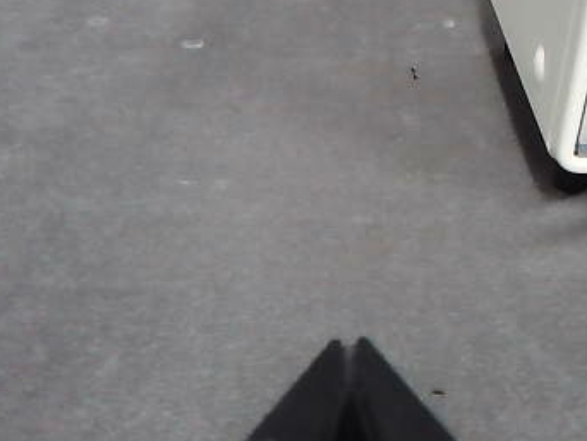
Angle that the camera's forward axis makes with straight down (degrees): 53
